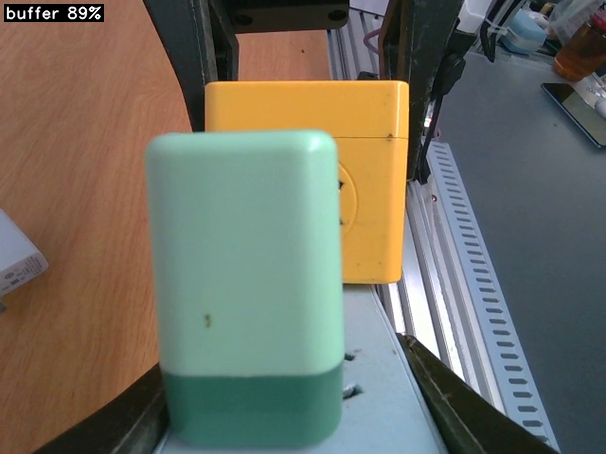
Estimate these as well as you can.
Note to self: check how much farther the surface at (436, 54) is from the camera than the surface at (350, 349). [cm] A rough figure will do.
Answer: The surface at (436, 54) sits 3 centimeters further back.
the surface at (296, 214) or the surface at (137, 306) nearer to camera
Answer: The surface at (296, 214) is closer.
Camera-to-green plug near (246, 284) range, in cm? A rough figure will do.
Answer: It's 6 centimeters away.
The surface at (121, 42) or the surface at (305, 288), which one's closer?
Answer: The surface at (305, 288) is in front.
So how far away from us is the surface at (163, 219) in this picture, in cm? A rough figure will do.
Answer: Around 6 centimeters.
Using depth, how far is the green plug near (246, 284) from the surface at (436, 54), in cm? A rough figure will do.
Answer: Best guess: 9 centimeters.
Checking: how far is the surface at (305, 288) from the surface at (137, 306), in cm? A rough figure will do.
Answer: 26 centimeters
